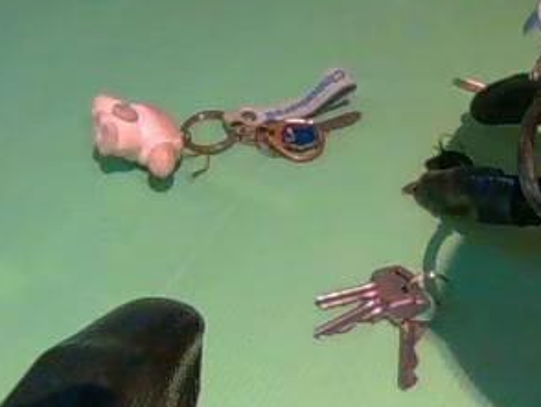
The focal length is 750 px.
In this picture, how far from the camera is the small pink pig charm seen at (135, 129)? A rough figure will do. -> It's roughly 34 centimeters from the lens.
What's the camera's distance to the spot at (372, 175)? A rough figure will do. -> Roughly 37 centimeters.
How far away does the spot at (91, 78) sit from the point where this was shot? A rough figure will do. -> About 40 centimeters.
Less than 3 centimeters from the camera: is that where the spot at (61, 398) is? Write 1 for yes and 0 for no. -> 0
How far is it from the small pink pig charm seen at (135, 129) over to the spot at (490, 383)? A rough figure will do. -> Around 19 centimeters, point to point.
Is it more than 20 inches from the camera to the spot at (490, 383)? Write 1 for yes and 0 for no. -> 0
